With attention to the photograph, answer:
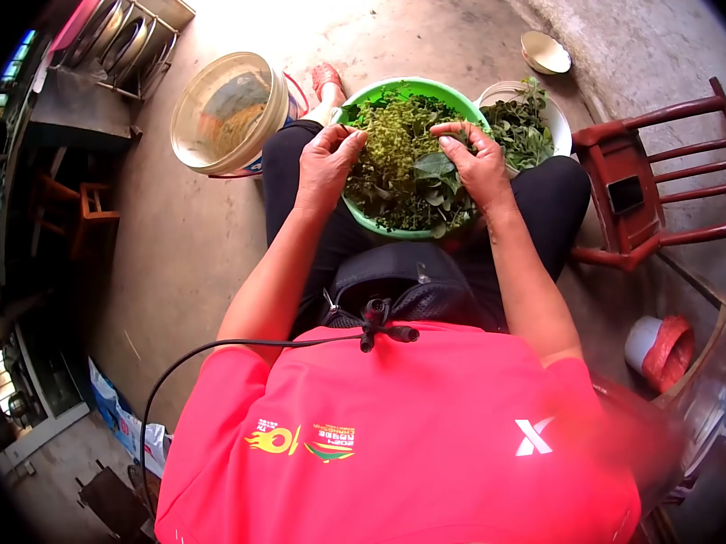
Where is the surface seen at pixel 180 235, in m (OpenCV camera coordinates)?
(-0.690, -0.138, 0.878)

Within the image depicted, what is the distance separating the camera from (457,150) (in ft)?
0.994

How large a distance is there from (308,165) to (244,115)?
0.617 meters

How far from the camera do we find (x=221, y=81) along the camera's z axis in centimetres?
53.3

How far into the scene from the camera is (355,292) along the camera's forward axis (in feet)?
1.071

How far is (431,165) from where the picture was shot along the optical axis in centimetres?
33.0

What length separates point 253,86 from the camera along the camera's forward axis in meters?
0.617

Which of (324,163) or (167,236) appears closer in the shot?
(324,163)

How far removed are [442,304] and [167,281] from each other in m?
1.052

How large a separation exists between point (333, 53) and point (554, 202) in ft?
2.846

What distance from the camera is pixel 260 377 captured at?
24.2cm

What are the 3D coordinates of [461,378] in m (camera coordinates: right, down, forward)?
(0.079, 0.086, 0.203)

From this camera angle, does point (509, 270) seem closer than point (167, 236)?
Yes

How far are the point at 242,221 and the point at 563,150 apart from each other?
0.991m

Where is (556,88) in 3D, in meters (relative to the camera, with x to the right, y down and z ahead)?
(0.679, -0.669, 0.652)

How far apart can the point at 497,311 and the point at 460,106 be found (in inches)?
16.55

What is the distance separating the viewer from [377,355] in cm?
23.0

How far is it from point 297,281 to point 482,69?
90.5 cm

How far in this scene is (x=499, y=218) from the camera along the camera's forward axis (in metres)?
0.303

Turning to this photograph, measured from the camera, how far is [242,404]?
0.199m
